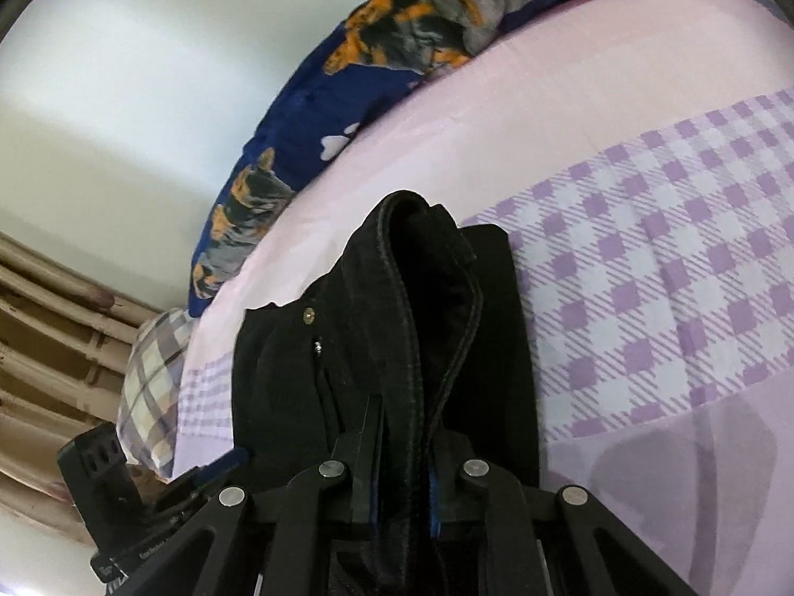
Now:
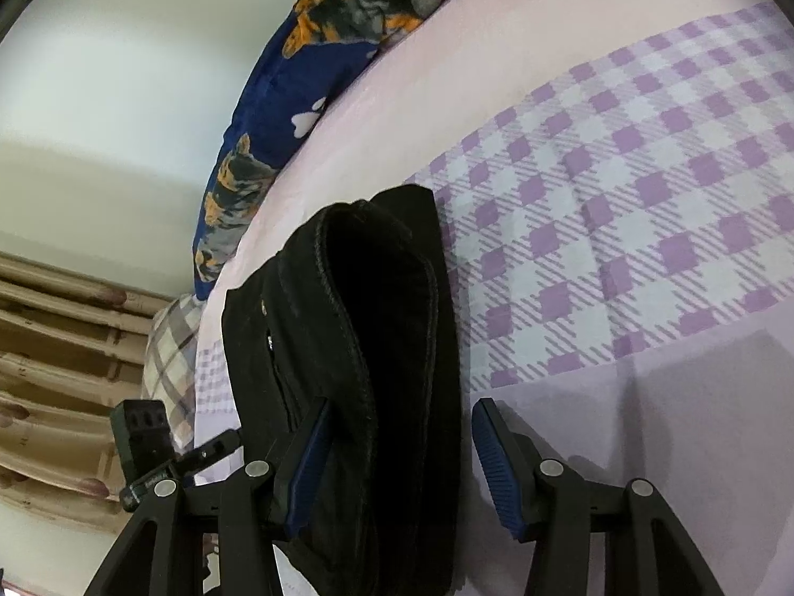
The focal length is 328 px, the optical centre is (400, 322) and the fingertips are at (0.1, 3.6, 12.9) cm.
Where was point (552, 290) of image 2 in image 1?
[635, 346]
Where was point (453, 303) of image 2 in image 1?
[530, 352]
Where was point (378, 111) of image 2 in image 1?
[422, 145]
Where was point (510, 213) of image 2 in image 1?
[591, 268]
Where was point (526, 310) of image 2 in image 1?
[610, 363]
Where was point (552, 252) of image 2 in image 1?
[634, 309]
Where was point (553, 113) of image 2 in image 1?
[629, 174]
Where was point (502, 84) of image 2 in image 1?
[573, 137]
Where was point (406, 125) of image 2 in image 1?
[460, 162]
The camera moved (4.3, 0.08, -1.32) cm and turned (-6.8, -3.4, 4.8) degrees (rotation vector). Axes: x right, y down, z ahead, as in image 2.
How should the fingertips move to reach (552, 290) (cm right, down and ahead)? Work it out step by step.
In image 1: (635, 346)
Lens distortion: too large to triangulate
Depth by eye ≈ 11.3 cm
Right of the camera ≈ 5.7 cm
Down from the camera ≈ -1.2 cm
From the fingertips = (right, down, depth) − fingertips = (5.7, -1.2, 11.3) − (0.1, 3.6, 12.9) = (5.6, -4.8, -1.6) cm
Between the fingers? no
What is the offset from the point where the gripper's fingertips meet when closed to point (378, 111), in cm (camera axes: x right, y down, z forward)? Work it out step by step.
In image 1: (422, 145)
Lens distortion: too large to triangulate
Depth by eye ≈ 25.9 cm
Right of the camera ≈ -2.0 cm
Down from the camera ≈ -19.6 cm
From the fingertips = (right, down, depth) − fingertips = (-2.0, -19.6, 25.9) − (0.1, 3.6, 12.9) = (-2.1, -23.2, 13.0) cm
Between the fingers? no
